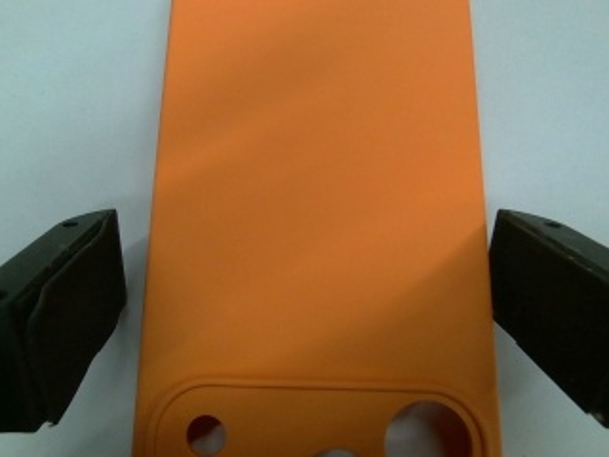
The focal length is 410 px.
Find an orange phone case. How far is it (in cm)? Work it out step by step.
Position in the image: (316, 212)
Edges: (151, 228), (484, 228)
Span in pixels = 484 − 151 = 333 px
Actual span ≈ 6.8 cm
Distance = focal length × actual span ÷ span in pixels = 410 × 6.8 ÷ 333 = 8.4 cm
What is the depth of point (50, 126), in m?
0.107
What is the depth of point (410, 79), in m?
0.090
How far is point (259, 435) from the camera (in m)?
0.076
